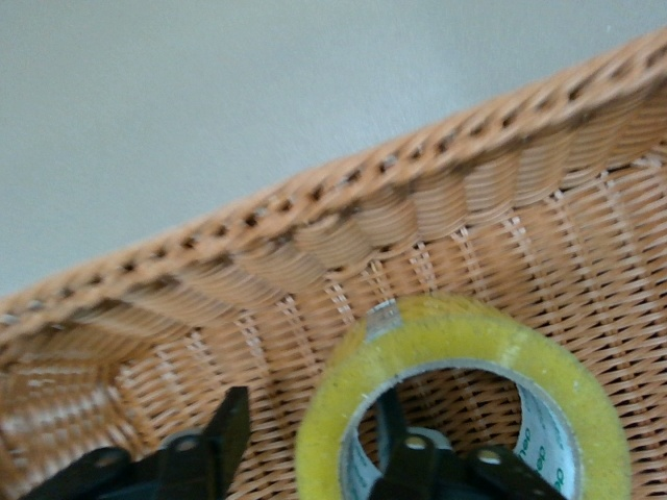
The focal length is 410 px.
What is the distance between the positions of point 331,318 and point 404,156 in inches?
3.41

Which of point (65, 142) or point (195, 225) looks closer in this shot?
point (195, 225)

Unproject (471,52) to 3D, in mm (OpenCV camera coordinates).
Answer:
(61, -91, 181)

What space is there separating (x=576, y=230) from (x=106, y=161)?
22.3 centimetres

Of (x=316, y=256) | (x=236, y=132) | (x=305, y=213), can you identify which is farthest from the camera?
(x=236, y=132)

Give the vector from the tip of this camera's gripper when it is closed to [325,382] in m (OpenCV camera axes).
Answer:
(0.007, -0.019, -0.028)

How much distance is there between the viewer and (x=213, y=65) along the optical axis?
192mm

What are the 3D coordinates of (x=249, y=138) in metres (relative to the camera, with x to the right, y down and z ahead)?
(-0.041, -0.055, 0.192)

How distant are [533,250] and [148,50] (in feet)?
0.668

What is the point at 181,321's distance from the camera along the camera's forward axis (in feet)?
0.580

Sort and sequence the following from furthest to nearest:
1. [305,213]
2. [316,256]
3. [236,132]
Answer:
[236,132], [316,256], [305,213]

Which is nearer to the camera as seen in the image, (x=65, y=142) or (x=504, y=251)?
(x=504, y=251)

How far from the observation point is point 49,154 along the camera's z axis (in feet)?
0.661

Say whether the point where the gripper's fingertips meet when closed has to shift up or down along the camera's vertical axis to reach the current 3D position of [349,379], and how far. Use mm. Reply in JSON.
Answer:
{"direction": "up", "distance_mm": 21}

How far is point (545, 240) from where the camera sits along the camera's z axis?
0.575 ft

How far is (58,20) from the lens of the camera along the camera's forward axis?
0.199 metres

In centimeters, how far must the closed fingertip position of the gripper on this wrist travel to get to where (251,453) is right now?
5.1

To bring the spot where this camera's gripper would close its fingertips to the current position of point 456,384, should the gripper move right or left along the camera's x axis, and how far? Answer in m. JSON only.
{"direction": "right", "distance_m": 0.064}

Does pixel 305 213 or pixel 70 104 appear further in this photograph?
pixel 70 104

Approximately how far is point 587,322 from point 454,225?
0.238ft

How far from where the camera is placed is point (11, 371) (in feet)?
0.514

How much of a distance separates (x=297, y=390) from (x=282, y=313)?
3.7 centimetres

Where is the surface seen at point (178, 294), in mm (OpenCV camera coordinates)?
(-61, 15, 155)

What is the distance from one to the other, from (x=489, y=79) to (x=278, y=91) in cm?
9.6

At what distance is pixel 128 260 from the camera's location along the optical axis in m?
0.137

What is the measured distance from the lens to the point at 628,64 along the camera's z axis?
12.1 centimetres

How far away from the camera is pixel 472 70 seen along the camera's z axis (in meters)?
0.181
